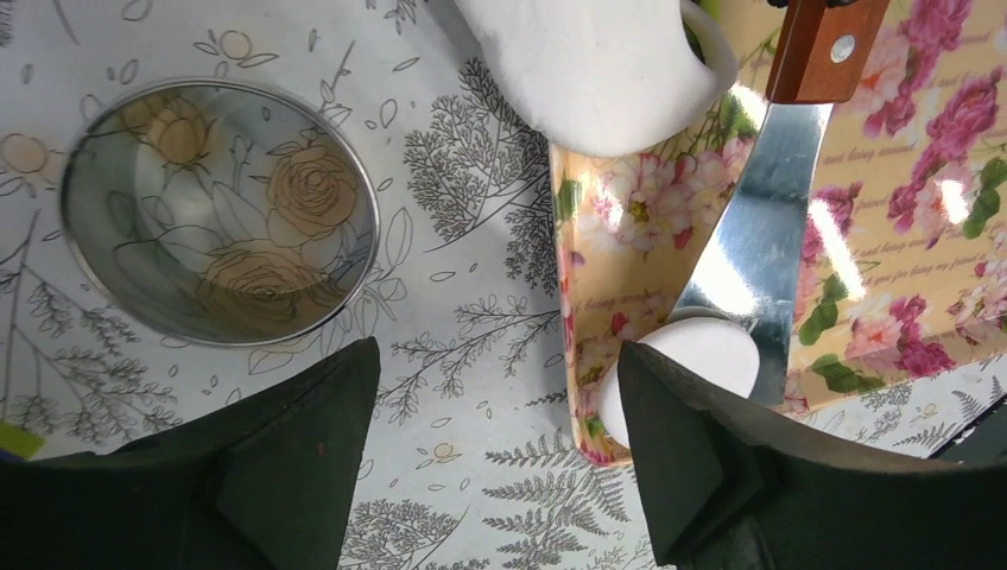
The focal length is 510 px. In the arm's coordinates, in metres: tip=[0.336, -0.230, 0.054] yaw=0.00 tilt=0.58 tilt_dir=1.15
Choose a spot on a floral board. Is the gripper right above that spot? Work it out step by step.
Floral board: at (900, 308)
Spot straight below the gripper: (470, 303)
Gap right in the picture ≈ 0.207 m
Gap up in the picture ≈ -0.020 m
Picture right, in the arm's axes = (cos(yaw), sin(yaw)) = (cos(0.00), sin(0.00)) = (1.000, 0.000)
Picture up, in the arm's axes = (-sin(yaw), cos(yaw)) = (0.000, 1.000)
Move = gap right · picture right + gap up · picture up = 0.207 · (1.000, 0.000) + (-0.020) · (0.000, 1.000) = (0.207, -0.020) m
Target = tip + move = (0.336, -0.230) + (0.207, -0.020) = (0.543, -0.250) m
Length of the move = √(0.207² + (-0.020)²) = 0.208 m
Lined up (within 0.02 m)? 0.208 ≥ 0.02, so no
